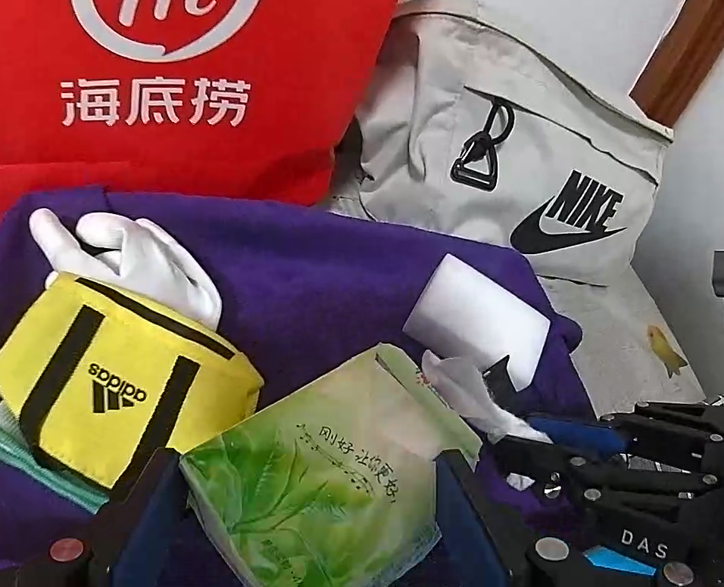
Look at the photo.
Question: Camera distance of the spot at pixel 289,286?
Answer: 0.268 metres.

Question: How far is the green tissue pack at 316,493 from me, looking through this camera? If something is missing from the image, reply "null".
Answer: 0.108 metres.

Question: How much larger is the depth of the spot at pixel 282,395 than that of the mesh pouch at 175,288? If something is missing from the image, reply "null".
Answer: null

